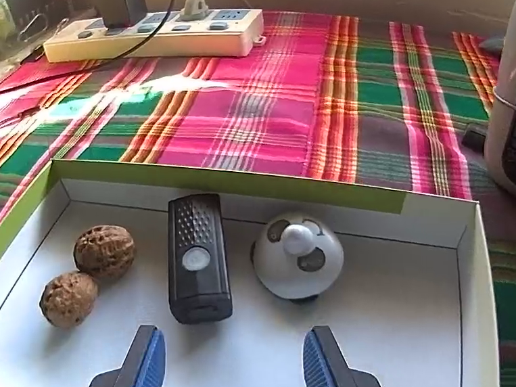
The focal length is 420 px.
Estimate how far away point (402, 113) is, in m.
0.288
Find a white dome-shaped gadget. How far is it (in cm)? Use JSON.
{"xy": [295, 250], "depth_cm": 18.7}
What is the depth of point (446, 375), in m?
0.156
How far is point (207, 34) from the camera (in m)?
0.367
